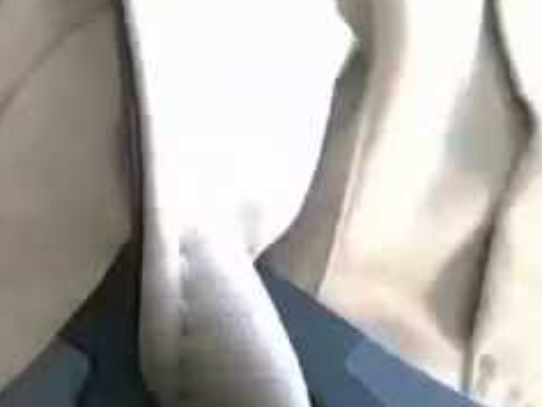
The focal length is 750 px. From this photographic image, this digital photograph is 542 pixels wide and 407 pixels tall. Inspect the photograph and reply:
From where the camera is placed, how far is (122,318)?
7.8 cm

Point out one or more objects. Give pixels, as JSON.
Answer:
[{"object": "beige-grey garment", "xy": [58, 166]}]

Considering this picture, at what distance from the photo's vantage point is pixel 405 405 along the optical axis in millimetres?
66

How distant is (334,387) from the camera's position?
68 mm

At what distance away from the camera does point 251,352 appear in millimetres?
72

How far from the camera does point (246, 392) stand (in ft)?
0.23

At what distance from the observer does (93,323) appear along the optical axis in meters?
0.08

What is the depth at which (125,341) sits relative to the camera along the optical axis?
0.07m

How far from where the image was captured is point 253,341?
0.238ft

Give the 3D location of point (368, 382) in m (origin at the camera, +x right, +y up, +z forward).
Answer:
(0.008, -0.015, 0.069)
